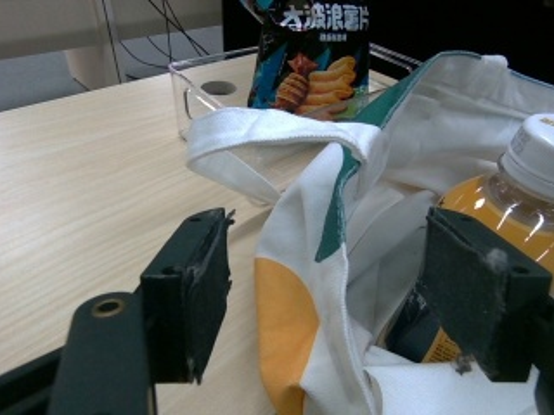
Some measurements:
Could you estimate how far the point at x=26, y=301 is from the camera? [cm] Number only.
25.2

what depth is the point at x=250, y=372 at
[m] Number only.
0.224

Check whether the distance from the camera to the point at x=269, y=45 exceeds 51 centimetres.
No.

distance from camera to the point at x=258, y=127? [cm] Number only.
17.3

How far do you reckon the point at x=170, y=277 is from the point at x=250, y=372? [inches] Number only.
7.0

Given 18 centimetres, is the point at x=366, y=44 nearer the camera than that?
No.

